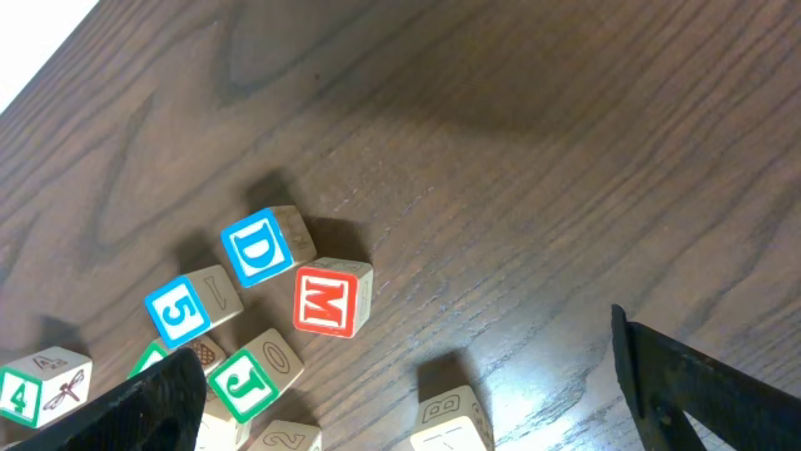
Hey, how wide's the blue-faced cube @ [268, 243]? Give it in metres. Reply in plain English. The real-world width of the blue-faced cube @ [268, 243] is close to 0.039 m.
How far is the blue-faced cube @ [268, 243] from me, looking through this camera? Give it in metres. Reply in plain English. The camera sees the blue-faced cube @ [268, 243] at a depth of 0.192 m.
how far apart the blue-faced cube @ [268, 243] and the wooden cube @ [45, 377]
Give it in metres. Reply in plain English. The blue-faced cube @ [268, 243] and the wooden cube @ [45, 377] are 0.163 m apart.
i need the depth for the wooden cube @ [45, 377]
Give it in metres. Reply in plain English. Relative to the camera, the wooden cube @ [45, 377] sits at a depth of 0.228 m.
